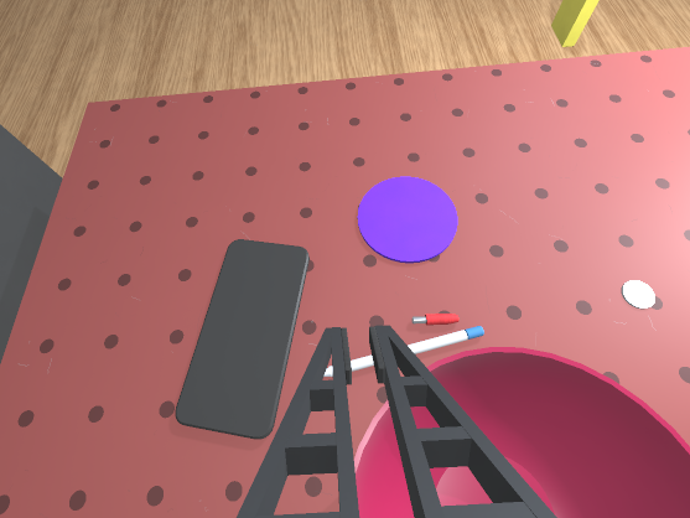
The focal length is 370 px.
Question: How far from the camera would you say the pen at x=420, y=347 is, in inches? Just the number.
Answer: 11.4

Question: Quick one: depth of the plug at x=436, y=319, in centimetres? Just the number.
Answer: 29.8

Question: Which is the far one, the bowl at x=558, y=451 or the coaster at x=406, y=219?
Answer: coaster

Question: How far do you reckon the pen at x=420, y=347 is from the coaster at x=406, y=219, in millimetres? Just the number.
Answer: 115

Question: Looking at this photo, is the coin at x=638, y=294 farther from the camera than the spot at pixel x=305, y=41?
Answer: No

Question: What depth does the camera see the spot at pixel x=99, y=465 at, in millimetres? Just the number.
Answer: 270

